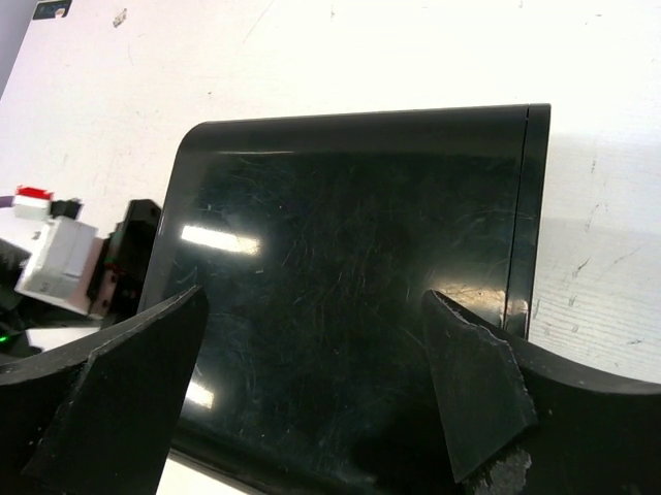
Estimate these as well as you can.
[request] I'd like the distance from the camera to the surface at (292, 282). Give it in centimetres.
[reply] 17.9 centimetres or so.
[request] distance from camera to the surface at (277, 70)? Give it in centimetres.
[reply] About 45.9 centimetres from the camera.
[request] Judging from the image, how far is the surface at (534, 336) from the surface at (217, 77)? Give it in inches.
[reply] Approximately 17.7 inches.
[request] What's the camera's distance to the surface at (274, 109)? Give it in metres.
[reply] Close to 0.448 metres.
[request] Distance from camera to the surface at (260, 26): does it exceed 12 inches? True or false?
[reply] true
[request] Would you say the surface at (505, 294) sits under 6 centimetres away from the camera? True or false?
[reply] false
